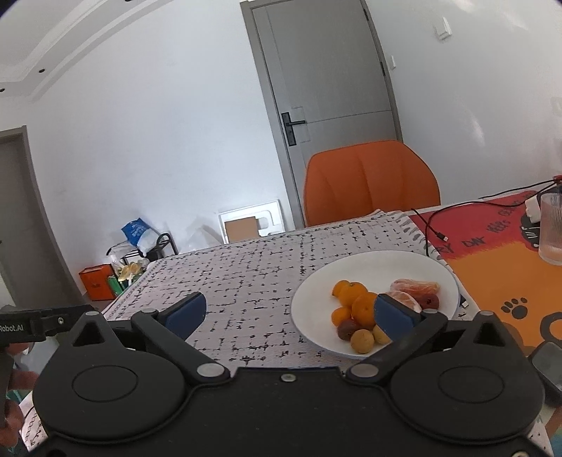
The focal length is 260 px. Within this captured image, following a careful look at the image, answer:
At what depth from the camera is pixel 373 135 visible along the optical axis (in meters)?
1.66

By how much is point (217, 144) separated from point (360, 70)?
3.703ft

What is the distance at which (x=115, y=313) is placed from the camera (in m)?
0.44

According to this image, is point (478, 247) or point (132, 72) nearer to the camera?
point (478, 247)

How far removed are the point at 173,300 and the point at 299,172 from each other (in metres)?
1.46

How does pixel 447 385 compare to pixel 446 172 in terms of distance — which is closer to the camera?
pixel 447 385

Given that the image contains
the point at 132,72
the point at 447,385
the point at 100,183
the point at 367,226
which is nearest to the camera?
the point at 447,385

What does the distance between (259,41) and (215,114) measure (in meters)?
0.61

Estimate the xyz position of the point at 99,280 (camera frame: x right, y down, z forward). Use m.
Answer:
(-1.808, 0.460, 2.008)

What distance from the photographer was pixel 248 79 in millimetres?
1561

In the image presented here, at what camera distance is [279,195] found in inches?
72.73

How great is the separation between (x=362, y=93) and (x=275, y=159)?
0.77 meters

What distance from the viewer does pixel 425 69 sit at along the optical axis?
99.1cm

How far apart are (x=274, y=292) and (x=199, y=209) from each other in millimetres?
1664

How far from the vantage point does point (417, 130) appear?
4.458 ft

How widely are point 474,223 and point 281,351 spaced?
1.535 ft

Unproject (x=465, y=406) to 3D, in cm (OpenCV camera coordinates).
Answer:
(3.7, 3.7, 3.6)

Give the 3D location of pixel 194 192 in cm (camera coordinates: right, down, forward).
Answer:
(-71.0, -30.0, 187.6)

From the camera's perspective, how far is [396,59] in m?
1.27

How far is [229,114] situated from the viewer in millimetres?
1660

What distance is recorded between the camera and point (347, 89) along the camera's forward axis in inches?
61.13

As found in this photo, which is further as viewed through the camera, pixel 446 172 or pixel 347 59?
pixel 347 59

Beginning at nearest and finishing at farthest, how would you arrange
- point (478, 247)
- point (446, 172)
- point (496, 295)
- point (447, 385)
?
point (447, 385) < point (496, 295) < point (478, 247) < point (446, 172)
